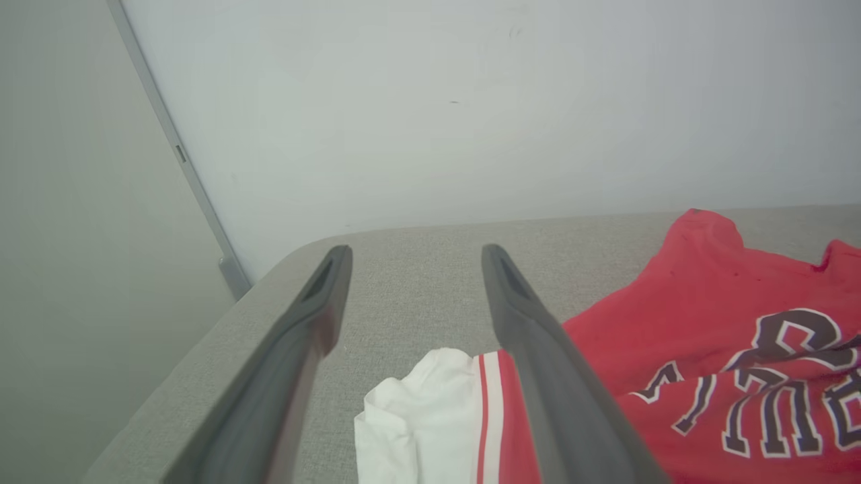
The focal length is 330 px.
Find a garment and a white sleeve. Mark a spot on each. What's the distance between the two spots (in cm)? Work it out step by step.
Garment: at (718, 345), depth ~ 21.1 cm
White sleeve: at (417, 422), depth ~ 22.8 cm
Difference across the image ~ 21.1 cm
Depth difference = 22.8 - 21.1 = 1.7 cm
Total distance = sqrt(difference across the image**2 + depth difference**2) = sqrt(21.1**2 + 1.7**2) = 21.2 cm
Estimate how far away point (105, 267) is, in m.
0.552
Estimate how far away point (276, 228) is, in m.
0.794
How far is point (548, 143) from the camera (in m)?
0.582
